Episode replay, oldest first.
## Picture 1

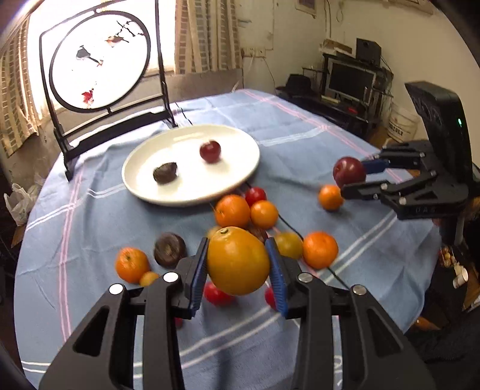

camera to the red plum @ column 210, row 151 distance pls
about 317 millimetres
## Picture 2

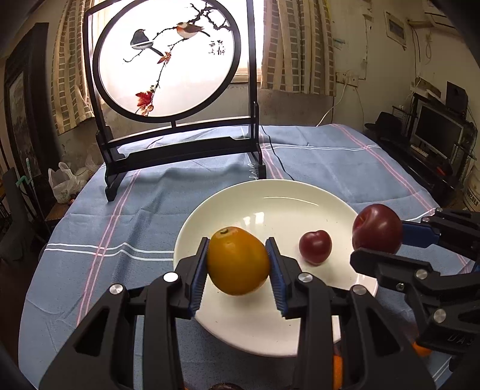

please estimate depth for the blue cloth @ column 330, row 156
about 436 millimetres
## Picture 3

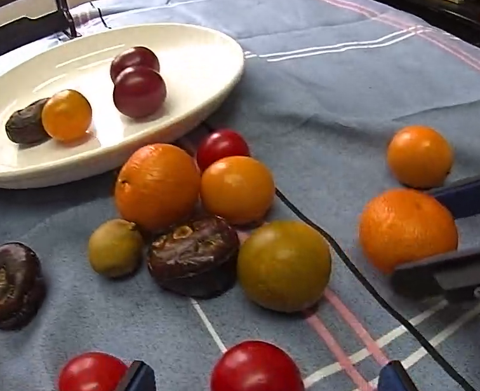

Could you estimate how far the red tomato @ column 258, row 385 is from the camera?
about 110 millimetres
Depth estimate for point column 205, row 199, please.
about 189 millimetres
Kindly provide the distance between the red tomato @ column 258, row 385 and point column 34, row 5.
about 1230 millimetres
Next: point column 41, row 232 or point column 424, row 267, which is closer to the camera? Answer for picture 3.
point column 424, row 267
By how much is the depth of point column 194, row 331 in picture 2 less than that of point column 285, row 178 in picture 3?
74 millimetres
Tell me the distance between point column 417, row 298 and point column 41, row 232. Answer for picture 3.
about 201 millimetres
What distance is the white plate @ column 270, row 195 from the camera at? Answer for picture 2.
about 292 millimetres
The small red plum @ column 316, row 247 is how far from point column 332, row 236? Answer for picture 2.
about 65 millimetres
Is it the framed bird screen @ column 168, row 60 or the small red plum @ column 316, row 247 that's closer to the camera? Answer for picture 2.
the small red plum
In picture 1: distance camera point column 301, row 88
about 1128 millimetres
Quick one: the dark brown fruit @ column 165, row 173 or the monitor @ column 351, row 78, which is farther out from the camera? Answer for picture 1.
the monitor
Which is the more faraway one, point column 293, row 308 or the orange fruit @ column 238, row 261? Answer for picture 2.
the orange fruit @ column 238, row 261
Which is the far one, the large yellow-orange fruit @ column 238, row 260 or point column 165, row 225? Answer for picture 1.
point column 165, row 225
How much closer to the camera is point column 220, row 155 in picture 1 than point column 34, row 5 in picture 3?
601 millimetres
